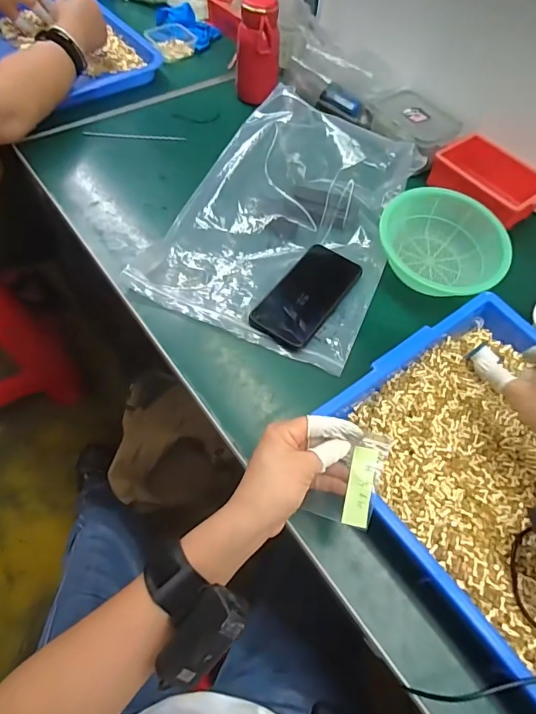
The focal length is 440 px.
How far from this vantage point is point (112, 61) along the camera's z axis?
80.6cm

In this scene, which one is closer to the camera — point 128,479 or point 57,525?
point 128,479

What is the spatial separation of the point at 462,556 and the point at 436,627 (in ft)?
0.217

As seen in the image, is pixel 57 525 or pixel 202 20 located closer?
pixel 202 20

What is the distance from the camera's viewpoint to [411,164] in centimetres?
60.3

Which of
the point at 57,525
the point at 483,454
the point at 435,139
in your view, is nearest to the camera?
the point at 483,454

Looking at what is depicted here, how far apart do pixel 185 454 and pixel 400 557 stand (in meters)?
0.695

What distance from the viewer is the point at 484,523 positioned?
387 millimetres

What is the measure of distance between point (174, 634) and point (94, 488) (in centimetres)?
82.6

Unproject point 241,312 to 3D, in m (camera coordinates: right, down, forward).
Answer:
(-0.032, -0.053, 0.527)

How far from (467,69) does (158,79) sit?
0.532 metres

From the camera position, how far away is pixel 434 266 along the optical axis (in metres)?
0.588

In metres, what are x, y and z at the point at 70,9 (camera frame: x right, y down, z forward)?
(-0.312, -0.549, 0.690)

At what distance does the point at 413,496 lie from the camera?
0.402m

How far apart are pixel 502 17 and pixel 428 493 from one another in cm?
73.9

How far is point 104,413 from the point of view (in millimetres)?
1223

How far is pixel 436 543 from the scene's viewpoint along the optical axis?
0.380 metres

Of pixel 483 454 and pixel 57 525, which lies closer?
pixel 483 454

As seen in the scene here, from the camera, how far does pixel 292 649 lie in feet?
1.740

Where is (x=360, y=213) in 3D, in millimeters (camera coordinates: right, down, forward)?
(134, -209, 634)

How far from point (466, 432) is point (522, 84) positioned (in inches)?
24.35

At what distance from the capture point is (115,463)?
1040 millimetres

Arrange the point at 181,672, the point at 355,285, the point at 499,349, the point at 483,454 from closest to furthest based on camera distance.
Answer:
the point at 181,672, the point at 483,454, the point at 499,349, the point at 355,285
